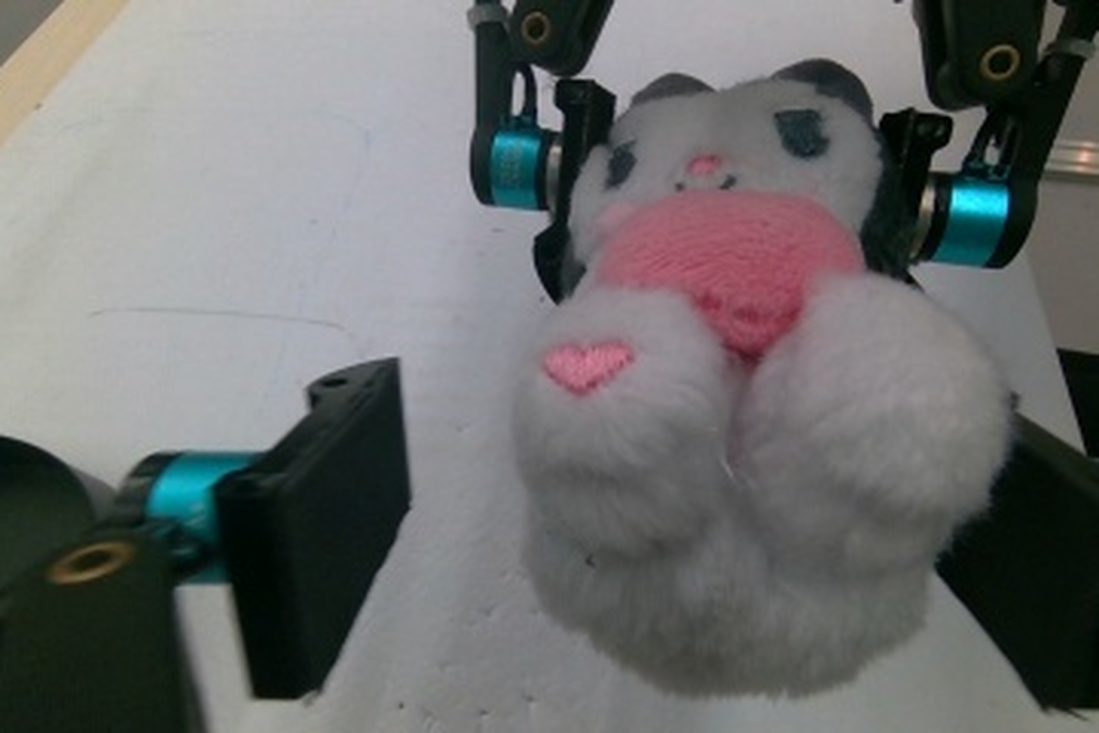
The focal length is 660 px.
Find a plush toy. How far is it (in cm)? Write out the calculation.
Location: (764, 404)
Edges: (518, 405), (989, 361)
Size in the image = √((989 - 518)² + (405 - 361)²) = 473 px
Real size ≈ 3.4 cm
Depth = focal length · real size / size in the image = 660 · 3.4 / 473 = 4.7 cm
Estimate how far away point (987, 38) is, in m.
0.084
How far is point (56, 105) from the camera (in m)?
0.362
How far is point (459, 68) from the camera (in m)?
0.361
